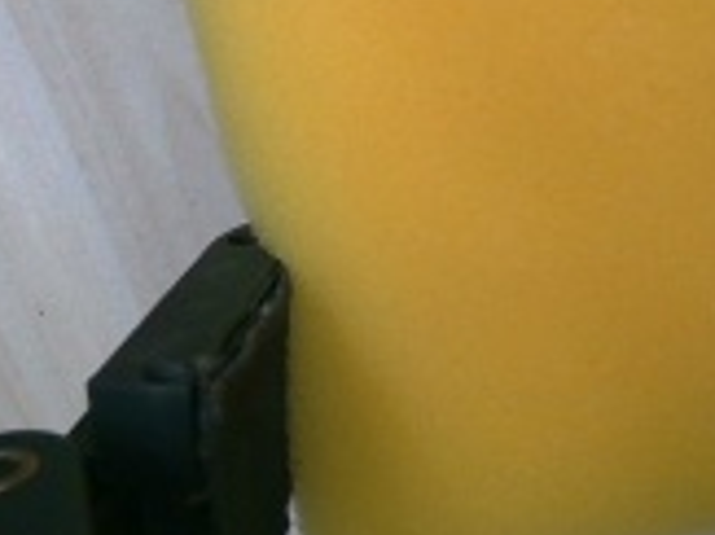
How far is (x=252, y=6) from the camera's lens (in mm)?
89

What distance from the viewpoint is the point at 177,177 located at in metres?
0.195

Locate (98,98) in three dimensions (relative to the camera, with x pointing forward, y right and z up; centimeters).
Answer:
(19.9, -5.0, 3.4)

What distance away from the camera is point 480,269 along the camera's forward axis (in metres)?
0.086

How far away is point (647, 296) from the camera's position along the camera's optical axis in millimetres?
83

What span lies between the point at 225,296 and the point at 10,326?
0.410 feet

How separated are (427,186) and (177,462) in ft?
0.104

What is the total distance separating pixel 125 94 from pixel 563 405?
0.137 metres

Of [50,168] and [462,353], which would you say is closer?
[462,353]

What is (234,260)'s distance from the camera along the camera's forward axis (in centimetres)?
9.2

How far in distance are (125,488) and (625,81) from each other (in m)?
0.052

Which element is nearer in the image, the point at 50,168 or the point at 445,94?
the point at 445,94

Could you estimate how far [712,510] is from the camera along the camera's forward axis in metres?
0.085

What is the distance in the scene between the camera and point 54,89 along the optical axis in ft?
0.657

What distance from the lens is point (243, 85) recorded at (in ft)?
0.297

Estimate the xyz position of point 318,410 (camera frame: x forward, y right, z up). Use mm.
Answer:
(93, -3, -13)

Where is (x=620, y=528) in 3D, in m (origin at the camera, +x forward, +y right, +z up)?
(0.087, 0.025, -0.024)

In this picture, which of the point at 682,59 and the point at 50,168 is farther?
the point at 50,168

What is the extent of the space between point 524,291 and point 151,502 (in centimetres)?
3.5

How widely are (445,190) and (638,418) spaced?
2.7 cm

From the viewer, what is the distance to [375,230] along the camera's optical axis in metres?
0.088
